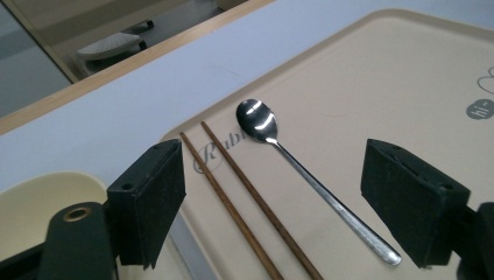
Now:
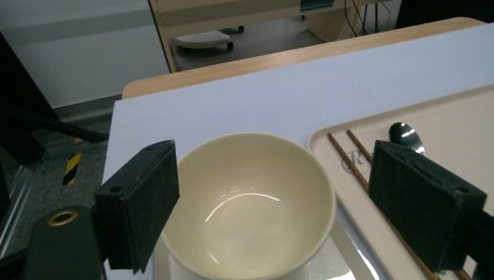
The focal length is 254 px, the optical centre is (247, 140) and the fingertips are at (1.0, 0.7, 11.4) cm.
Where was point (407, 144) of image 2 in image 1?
[252, 121]
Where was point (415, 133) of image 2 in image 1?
[262, 106]
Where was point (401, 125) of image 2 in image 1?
[244, 102]
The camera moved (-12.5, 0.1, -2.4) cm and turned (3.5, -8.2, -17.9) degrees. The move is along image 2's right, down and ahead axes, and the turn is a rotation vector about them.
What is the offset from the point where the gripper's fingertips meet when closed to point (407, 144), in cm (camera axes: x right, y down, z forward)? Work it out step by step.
In image 1: (252, 121)
Lens distortion: small
Without the rotation = (252, 121) rotated by (-3.5, 8.2, 17.9) degrees = (291, 144)
Disparity in x = 291 - 407 = -116 px
Pixels from centre = 291 - 247 = 44 px
Depth = (focal length × move right - pixels from centre × move ahead) / disparity = (254 × (-12.5) - 44 × (-2.4)) / (-116) = (-3175 - (-105.6)) / (-116) = -3069.4 / (-116) = 26.5 cm
Right of the camera = (x - centre x) × depth / focal length = (407 - 247) × 26.5 / 254 = 16.7 cm
Down from the camera = (y - centre y) × depth / focal length = (144 - 140) × 26.5 / 254 = 0.4 cm
From the fingertips = (right, down, depth) - fingertips = (16.7, 0.4, 26.5) - (1.0, 0.7, 11.4) = (15.7, -0.3, 15.1) cm
Between the fingers? no
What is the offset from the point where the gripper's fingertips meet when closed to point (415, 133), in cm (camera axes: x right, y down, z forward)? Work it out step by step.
In image 1: (262, 106)
Lens distortion: small
Without the rotation = (262, 106) rotated by (-3.5, 8.2, 17.9) degrees = (306, 133)
Disparity in x = 306 - 415 = -109 px
Pixels from centre = 306 - 247 = 59 px
Depth = (focal length × move right - pixels from centre × move ahead) / disparity = (254 × (-12.5) - 59 × (-2.4)) / (-109) = (-3175 - (-141.6)) / (-109) = -3033.4 / (-109) = 27.8 cm
Right of the camera ≈ 18.5 cm
Down from the camera ≈ -0.7 cm
From the fingertips = (right, down, depth) - fingertips = (18.5, -0.7, 27.8) - (1.0, 0.7, 11.4) = (17.5, -1.4, 16.4) cm
Between the fingers? no
